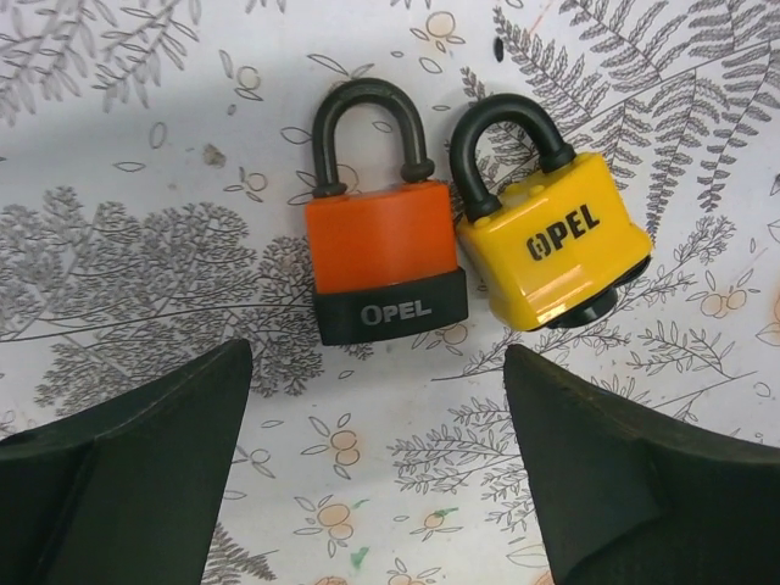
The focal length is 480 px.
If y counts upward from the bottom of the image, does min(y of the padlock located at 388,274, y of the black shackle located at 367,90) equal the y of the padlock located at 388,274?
yes
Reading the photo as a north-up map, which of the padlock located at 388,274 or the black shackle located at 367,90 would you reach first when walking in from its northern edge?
the black shackle
